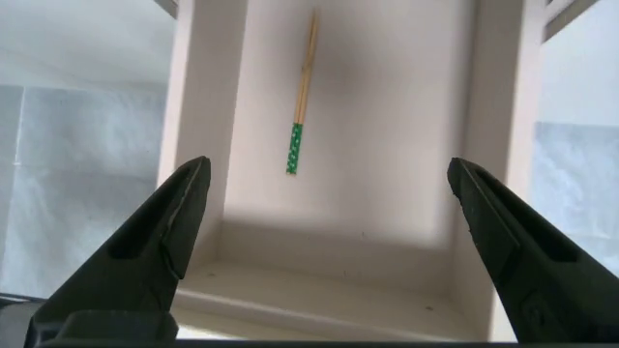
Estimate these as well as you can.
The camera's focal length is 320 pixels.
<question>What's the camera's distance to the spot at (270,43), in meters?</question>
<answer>~0.454 m</answer>
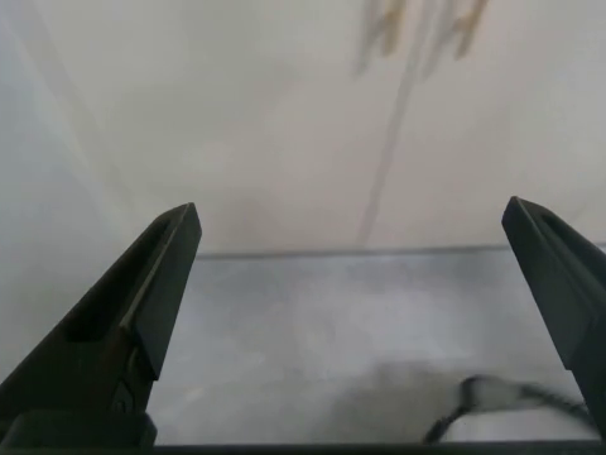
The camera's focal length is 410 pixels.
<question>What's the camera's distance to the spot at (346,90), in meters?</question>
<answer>~0.454 m</answer>
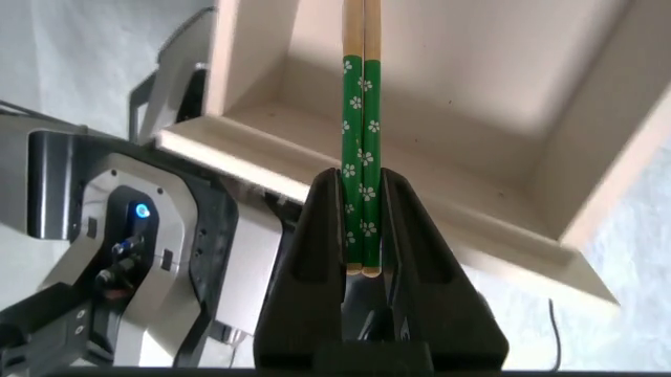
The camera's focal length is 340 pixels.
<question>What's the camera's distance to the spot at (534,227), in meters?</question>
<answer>~0.293 m</answer>
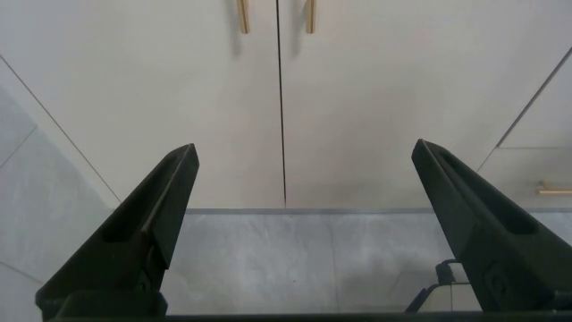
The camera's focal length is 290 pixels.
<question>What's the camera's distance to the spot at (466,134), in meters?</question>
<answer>~0.487 m</answer>
